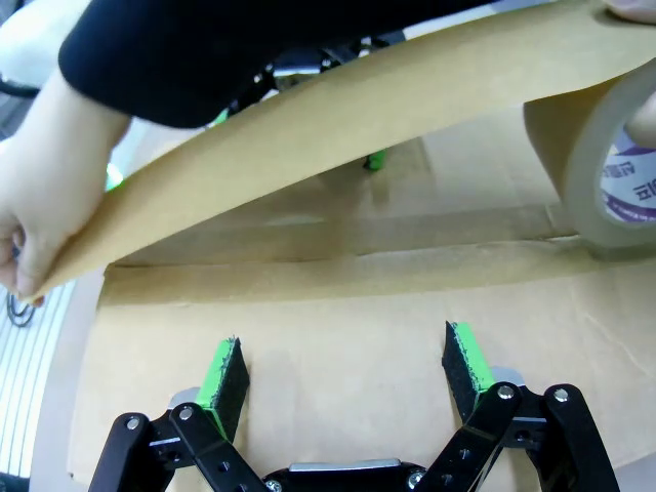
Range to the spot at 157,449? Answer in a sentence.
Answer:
The spot at 157,449 is at a depth of 3.3 inches.
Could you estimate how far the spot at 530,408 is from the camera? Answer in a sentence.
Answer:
The picture puts the spot at 530,408 at a depth of 3.4 inches.
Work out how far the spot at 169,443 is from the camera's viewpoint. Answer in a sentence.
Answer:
The range from the camera to the spot at 169,443 is 3.2 inches.
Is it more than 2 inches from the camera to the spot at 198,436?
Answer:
Yes
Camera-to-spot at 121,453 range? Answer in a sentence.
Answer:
The spot at 121,453 lies at roughly 2.9 inches from the camera.
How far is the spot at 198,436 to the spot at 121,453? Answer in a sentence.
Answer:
The real-world distance between the spot at 198,436 and the spot at 121,453 is approximately 0.9 inches.
